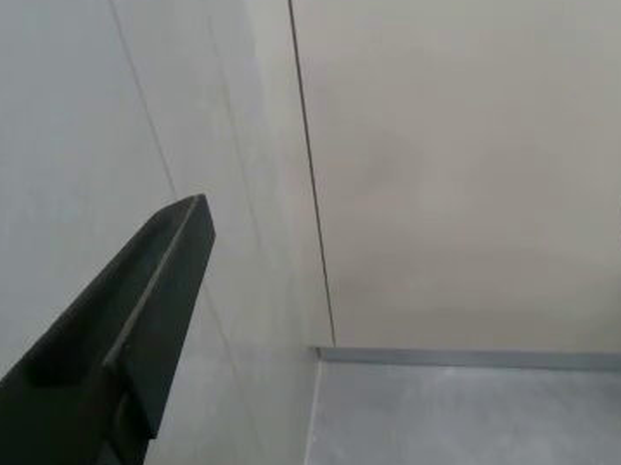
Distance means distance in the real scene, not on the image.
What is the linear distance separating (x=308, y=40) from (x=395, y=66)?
0.246ft

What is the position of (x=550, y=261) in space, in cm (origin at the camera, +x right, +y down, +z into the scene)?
(27.0, 3.3, 60.5)

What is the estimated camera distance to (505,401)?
2.492 feet

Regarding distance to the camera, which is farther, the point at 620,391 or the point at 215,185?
the point at 620,391

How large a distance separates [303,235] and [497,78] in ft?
0.871

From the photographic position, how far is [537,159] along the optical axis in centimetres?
51.6

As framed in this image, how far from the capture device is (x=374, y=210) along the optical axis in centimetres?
58.8

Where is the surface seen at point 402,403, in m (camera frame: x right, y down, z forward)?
(0.130, 0.241, 0.780)

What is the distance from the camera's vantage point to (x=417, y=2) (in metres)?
0.435

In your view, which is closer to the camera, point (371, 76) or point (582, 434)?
point (371, 76)

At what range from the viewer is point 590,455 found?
69.9cm

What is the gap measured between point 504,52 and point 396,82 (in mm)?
93

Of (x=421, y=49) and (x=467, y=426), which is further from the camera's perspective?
(x=467, y=426)

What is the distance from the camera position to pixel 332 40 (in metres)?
0.468

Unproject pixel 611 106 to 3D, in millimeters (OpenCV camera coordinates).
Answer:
(264, -111, 465)

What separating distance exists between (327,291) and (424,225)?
0.512 feet

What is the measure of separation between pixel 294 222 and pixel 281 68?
178mm

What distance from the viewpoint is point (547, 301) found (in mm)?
650

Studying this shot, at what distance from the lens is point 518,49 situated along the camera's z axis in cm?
44.7

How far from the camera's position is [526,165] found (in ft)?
1.710

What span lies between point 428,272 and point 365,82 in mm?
251
